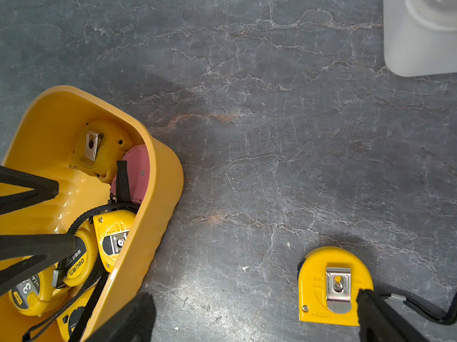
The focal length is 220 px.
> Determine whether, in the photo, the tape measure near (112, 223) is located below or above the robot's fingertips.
In the photo, the tape measure near (112, 223) is above the robot's fingertips.
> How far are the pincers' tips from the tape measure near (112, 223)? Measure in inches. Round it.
Distance is 7 in.
